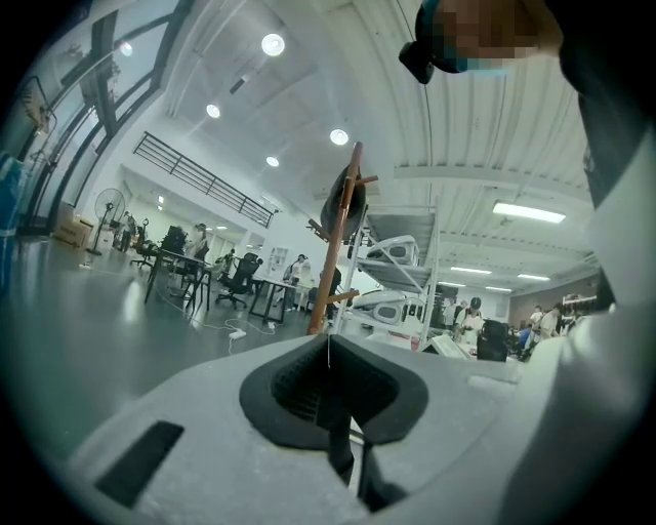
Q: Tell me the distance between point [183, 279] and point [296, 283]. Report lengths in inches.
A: 108.8
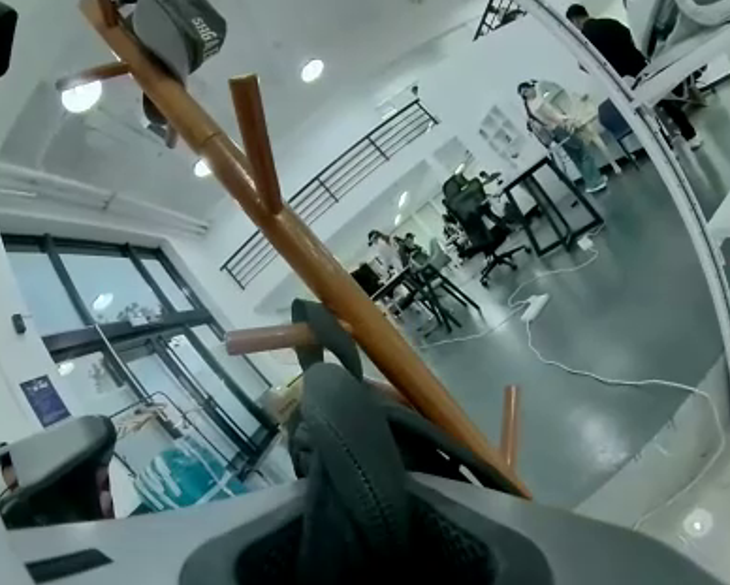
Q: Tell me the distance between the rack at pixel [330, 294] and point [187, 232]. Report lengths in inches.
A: 277.0
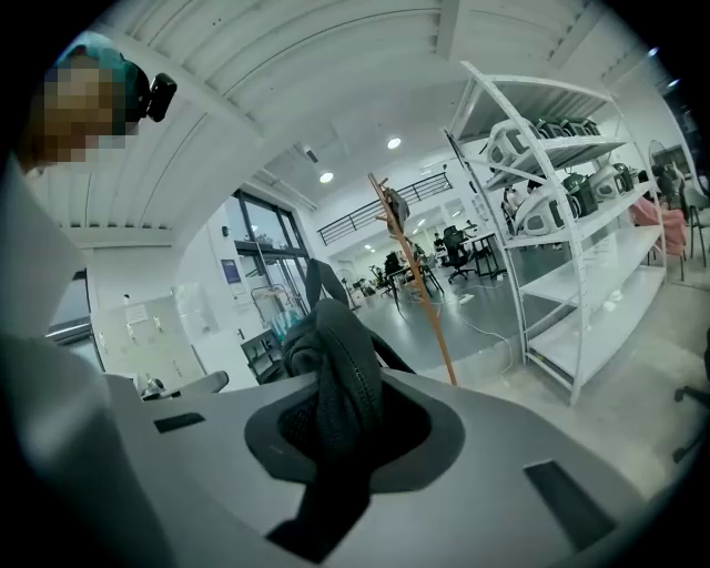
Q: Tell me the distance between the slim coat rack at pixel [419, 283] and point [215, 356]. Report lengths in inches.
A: 85.0
